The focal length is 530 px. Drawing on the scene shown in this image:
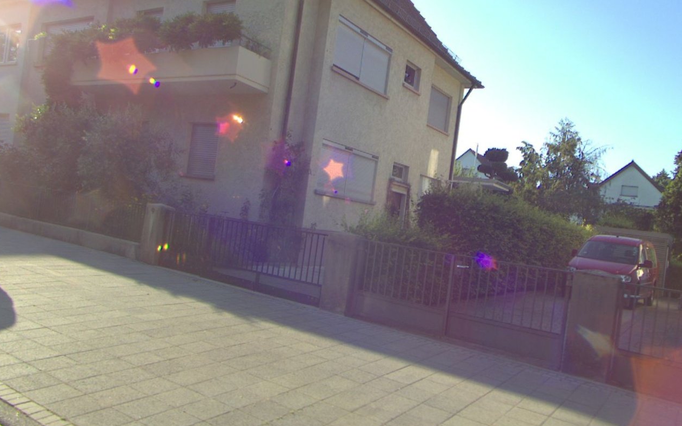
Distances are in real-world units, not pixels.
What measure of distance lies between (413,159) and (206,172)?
6800mm

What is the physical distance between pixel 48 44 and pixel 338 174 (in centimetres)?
919

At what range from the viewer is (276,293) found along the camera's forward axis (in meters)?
8.41

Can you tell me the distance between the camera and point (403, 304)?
7.03m

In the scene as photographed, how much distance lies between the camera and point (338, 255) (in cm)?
763

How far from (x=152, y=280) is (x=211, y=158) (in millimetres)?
6046

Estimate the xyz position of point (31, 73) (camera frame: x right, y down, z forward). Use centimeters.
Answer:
(-1057, -458, 1937)

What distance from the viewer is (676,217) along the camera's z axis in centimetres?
3526

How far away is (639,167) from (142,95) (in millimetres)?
58817

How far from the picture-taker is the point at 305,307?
7792 mm

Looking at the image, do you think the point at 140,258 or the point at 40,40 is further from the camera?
the point at 40,40

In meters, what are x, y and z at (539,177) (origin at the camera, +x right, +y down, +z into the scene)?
(16.33, -2.79, 42.73)

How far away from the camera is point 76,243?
11665mm

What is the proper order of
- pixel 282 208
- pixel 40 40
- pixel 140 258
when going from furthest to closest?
pixel 40 40 → pixel 282 208 → pixel 140 258

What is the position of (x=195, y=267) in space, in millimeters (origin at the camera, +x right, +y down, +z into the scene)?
(-2536, 939, 9629)

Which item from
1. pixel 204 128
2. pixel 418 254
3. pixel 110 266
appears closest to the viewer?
pixel 418 254

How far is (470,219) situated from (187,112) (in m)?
8.50

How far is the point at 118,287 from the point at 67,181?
6820mm

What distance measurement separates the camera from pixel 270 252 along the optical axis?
1248cm

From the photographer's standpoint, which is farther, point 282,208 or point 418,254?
point 282,208

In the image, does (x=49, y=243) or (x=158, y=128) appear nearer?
(x=49, y=243)

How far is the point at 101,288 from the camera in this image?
749 cm

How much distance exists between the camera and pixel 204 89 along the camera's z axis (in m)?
13.6
